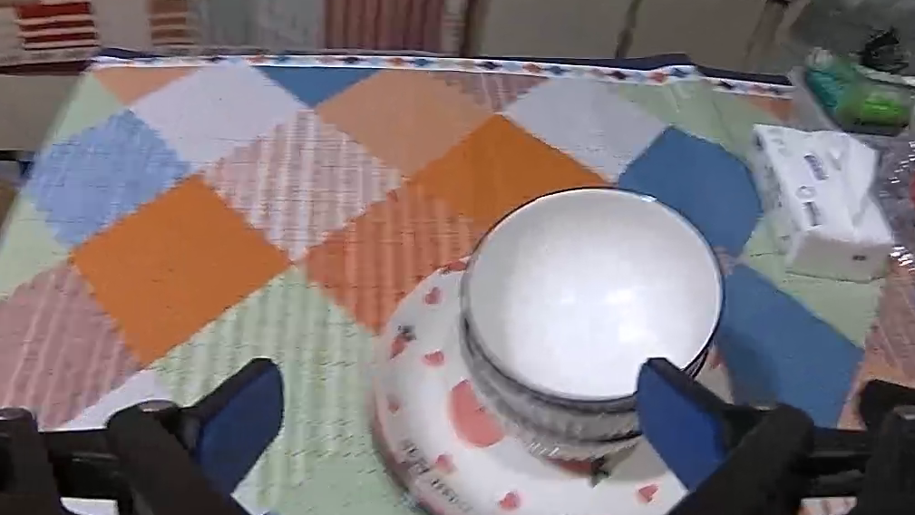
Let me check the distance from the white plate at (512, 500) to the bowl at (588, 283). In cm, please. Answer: 11.7 centimetres
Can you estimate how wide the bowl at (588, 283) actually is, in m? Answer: 0.116 metres
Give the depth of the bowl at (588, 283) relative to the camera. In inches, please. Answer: 12.5 inches
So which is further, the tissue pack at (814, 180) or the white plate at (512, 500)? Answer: the tissue pack
